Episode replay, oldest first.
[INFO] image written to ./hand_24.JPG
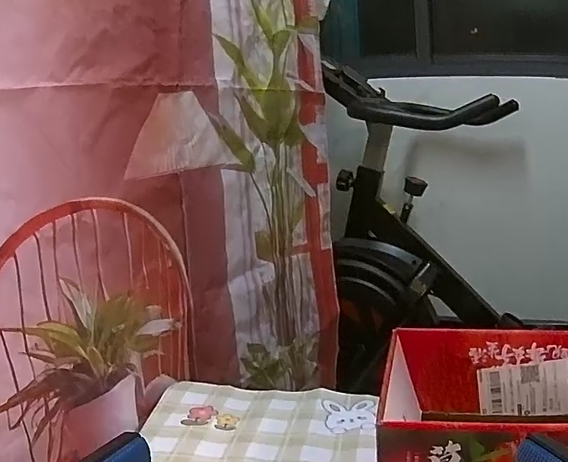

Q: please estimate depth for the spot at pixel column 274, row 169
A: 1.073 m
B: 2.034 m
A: A
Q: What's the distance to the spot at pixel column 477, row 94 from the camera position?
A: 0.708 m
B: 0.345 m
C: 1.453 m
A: C
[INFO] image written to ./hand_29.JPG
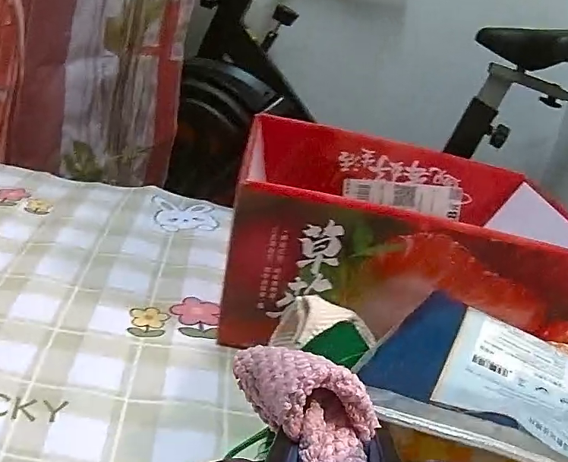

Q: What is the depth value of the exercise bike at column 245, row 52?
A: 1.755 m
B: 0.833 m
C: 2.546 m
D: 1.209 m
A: D
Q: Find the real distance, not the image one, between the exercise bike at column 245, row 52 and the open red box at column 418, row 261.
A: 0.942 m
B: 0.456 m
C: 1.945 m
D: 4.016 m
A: A
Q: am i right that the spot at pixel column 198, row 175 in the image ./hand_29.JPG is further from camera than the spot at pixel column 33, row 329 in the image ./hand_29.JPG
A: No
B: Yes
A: B
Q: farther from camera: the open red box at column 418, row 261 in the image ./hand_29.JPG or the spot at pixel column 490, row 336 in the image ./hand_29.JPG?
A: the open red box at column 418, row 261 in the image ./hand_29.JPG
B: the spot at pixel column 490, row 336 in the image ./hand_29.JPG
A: A
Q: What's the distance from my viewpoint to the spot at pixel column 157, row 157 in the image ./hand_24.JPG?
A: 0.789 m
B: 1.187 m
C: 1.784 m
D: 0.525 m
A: A
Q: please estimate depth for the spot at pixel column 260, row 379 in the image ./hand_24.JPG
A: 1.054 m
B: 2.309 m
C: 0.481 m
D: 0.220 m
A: A
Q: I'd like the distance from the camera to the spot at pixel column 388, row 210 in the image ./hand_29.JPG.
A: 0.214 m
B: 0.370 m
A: B
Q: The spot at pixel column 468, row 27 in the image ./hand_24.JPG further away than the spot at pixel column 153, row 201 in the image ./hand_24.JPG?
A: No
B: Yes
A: B
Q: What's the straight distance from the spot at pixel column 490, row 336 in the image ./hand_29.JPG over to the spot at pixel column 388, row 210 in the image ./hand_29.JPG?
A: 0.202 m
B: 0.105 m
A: B
